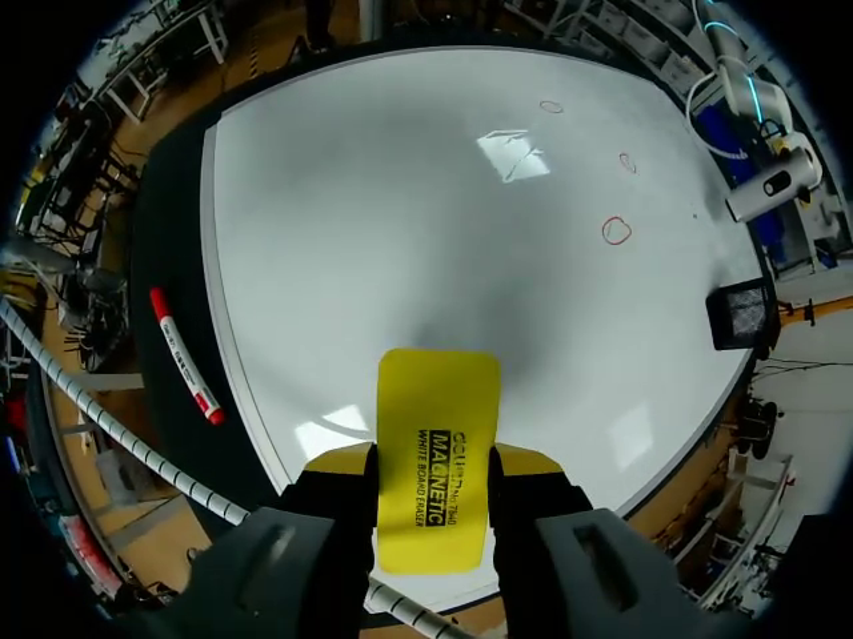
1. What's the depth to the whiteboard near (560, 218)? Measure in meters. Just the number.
0.210
